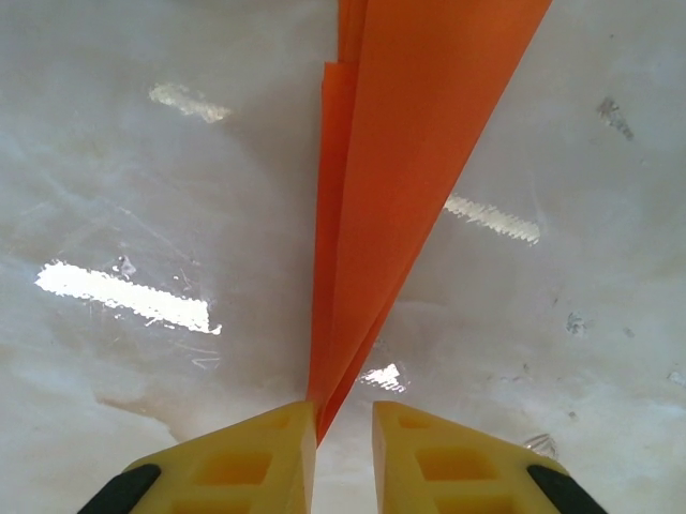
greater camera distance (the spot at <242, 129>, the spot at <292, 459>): the spot at <242, 129>
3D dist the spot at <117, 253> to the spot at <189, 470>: 5.8cm
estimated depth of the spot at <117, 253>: 9.9cm
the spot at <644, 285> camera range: 11.3cm
